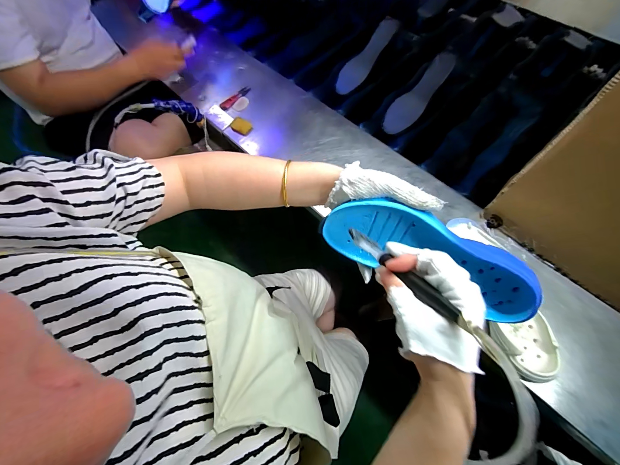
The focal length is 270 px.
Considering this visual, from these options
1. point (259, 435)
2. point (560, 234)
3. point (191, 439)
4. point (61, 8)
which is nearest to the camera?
point (191, 439)

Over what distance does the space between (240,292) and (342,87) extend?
2.383 ft

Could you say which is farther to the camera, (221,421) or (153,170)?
(153,170)

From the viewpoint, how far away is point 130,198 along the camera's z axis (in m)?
0.267

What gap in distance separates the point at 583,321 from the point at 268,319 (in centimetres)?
55.5

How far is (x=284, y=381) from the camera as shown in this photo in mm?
262

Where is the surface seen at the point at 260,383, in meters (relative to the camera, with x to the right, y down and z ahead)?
(-0.043, 0.133, 0.241)

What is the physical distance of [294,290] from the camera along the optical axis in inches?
26.01

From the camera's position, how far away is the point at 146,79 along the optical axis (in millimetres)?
779

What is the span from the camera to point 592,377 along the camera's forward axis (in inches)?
17.72

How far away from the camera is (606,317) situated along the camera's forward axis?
478 mm

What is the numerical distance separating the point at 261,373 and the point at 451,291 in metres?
0.180

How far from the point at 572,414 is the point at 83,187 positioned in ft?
2.332

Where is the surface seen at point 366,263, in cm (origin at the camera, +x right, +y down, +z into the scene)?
(7.4, 4.0, 36.2)

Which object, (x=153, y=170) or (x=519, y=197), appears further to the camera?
(x=519, y=197)

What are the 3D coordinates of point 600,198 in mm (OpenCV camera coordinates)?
(431, -50, 408)

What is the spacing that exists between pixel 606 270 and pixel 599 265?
1.2 centimetres

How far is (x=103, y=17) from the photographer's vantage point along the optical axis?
1005 millimetres

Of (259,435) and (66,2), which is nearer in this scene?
(259,435)

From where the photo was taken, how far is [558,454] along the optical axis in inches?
18.58

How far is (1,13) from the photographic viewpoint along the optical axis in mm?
596

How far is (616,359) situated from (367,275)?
466 millimetres

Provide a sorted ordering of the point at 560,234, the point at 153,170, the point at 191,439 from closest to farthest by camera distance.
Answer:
the point at 191,439
the point at 153,170
the point at 560,234
